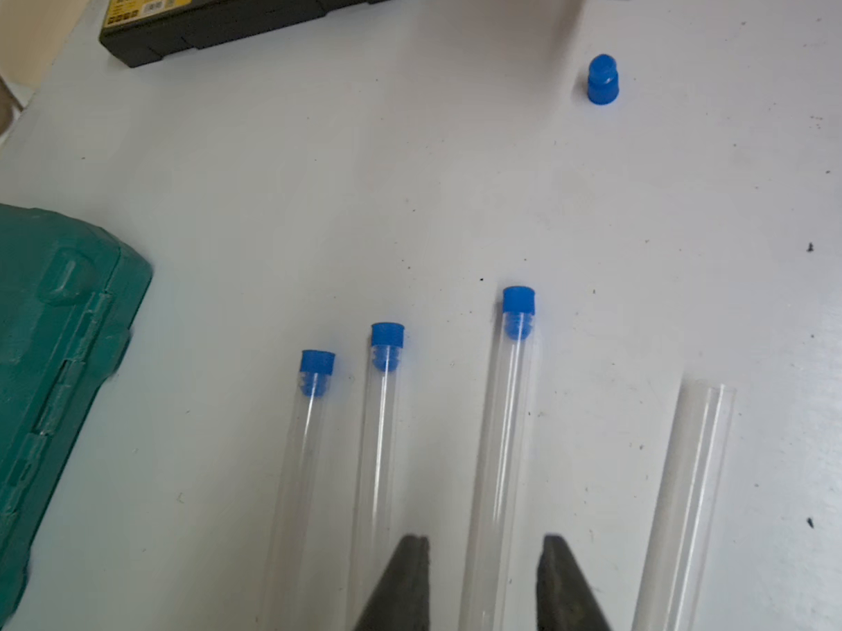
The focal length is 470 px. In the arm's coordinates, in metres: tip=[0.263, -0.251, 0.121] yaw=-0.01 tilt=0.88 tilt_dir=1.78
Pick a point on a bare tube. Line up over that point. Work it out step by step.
Bare tube: pixel (694, 458)
Spot straight below the gripper: (550, 527)
Gap right in the picture ≈ 0.059 m
Gap up in the picture ≈ 0.025 m
Picture right, in the arm's axes = (cos(yaw), sin(yaw)) = (cos(-0.01), sin(-0.01)) = (1.000, -0.010)
Picture up, in the arm's axes = (-sin(yaw), cos(yaw)) = (0.010, 1.000)
Move = gap right × picture right + gap up × picture up = 0.059 × (1.000, -0.010) + 0.025 × (0.010, 1.000) = (0.059, 0.024) m
New position = tip + move = (0.263, -0.251) + (0.059, 0.024) = (0.322, -0.227) m
Length of the move = √(0.059² + 0.024²) = 0.064 m
Lined up to begin with (within 0.02 m)? 0.064 ≥ 0.02, so no
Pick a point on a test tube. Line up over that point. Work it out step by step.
Test tube: pixel (505, 409)
Spot straight below the gripper: (550, 527)
Gap right in the picture ≈ -0.017 m
Gap up in the picture ≈ 0.046 m
Picture right, in the arm's axes = (cos(yaw), sin(yaw)) = (cos(-0.01), sin(-0.01)) = (1.000, -0.010)
Picture up, in the arm's axes = (-sin(yaw), cos(yaw)) = (0.010, 1.000)
Move = gap right × picture right + gap up × picture up = -0.017 × (1.000, -0.010) + 0.046 × (0.010, 1.000) = (-0.017, 0.046) m
New position = tip + move = (0.263, -0.251) + (-0.017, 0.046) = (0.246, -0.205) m
Length of the move = √((-0.017)² + 0.046²) = 0.049 m
Lined up to begin with (within 0.02 m)? 0.049 ≥ 0.02, so no
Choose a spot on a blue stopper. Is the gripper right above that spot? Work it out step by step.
Blue stopper: pixel (602, 80)
Spot straight below the gripper: (550, 527)
Gap right in the picture ≈ 0.039 m
Gap up in the picture ≈ 0.191 m
Picture right, in the arm's axes = (cos(yaw), sin(yaw)) = (cos(-0.01), sin(-0.01)) = (1.000, -0.010)
Picture up, in the arm's axes = (-sin(yaw), cos(yaw)) = (0.010, 1.000)
Move = gap right × picture right + gap up × picture up = 0.039 × (1.000, -0.010) + 0.191 × (0.010, 1.000) = (0.041, 0.191) m
New position = tip + move = (0.263, -0.251) + (0.041, 0.191) = (0.304, -0.060) m
Length of the move = √(0.041² + 0.191²) = 0.195 m
Lined up (within 0.02 m)? 0.195 ≥ 0.02, so no
